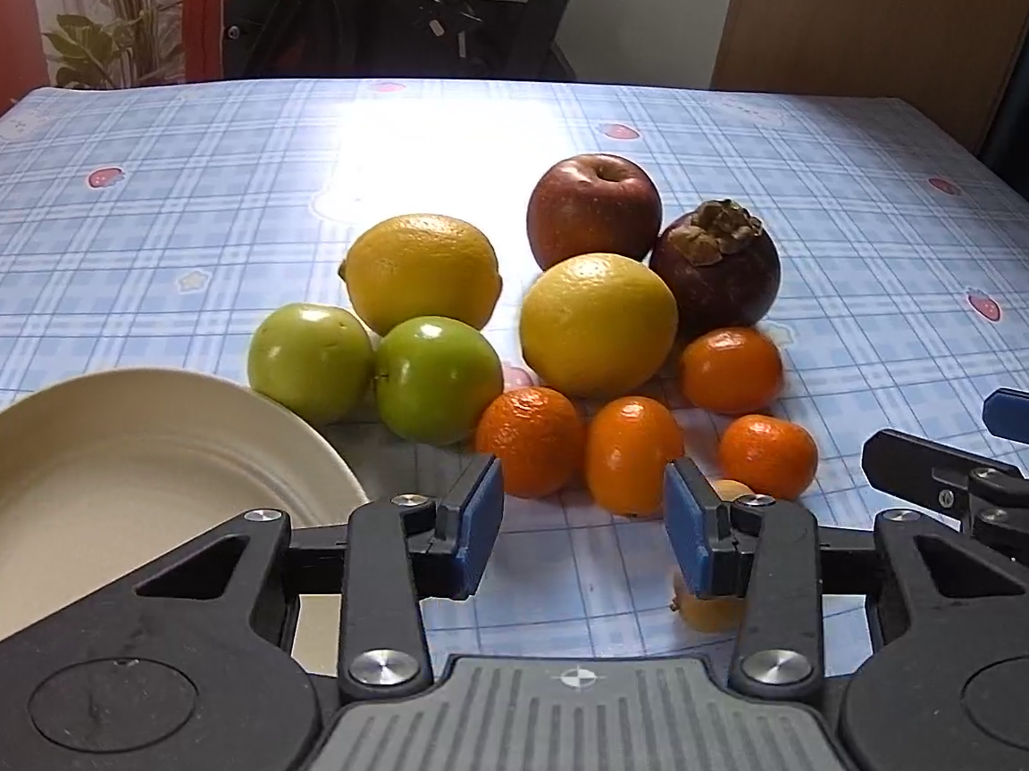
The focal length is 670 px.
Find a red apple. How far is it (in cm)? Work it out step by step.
Position in the image: (592, 211)
Endpoints: (526, 214), (661, 204)
Apparent span = √((661 - 526)² + (214 - 204)²) = 135 px
Real span ≈ 6.1 cm
Depth = focal length · real span / apparent span = 670 · 6.1 / 135 = 30.3 cm
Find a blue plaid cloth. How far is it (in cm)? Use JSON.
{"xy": [907, 262], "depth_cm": 38.2}
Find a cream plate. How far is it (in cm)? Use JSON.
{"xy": [85, 512], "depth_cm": 18.3}
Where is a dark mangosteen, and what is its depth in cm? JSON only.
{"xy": [715, 265], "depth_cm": 27.3}
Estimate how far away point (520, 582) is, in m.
0.204
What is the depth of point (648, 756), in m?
0.049
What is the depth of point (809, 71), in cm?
64.7
